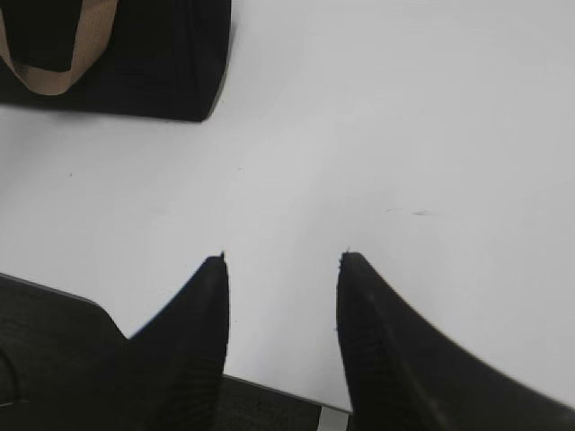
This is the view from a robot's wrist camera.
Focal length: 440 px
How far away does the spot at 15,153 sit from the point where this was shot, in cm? 40.5 cm
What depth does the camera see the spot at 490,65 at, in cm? 49.1 cm
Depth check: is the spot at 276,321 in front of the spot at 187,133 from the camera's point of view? yes
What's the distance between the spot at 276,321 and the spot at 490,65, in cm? 36.7 cm
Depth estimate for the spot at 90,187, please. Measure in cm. 39.3 cm
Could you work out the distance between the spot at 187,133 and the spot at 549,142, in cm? 36.1 cm
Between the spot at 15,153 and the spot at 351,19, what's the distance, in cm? 37.7 cm
